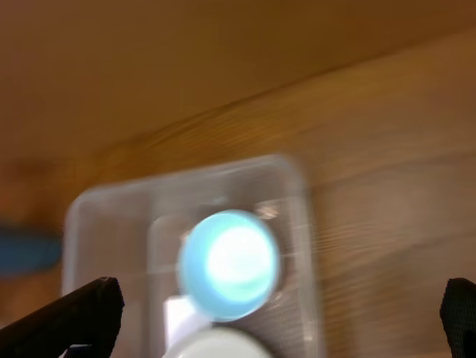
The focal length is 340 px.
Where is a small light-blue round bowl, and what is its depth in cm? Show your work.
Location: (229, 264)
Edge pixels: (192, 302), (267, 227)
Size in the image = sqrt((267 - 192)^2 + (302 - 227)^2) = 106 px
Real size ≈ 12.7 cm
Distance from the camera = focal length * real size / size in the image = 340 * 12.7 / 106 = 40.7 cm
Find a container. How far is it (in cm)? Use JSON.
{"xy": [131, 218], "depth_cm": 47.4}
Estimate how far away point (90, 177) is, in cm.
57.3
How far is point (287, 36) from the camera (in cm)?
40.6
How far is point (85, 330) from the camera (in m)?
0.080
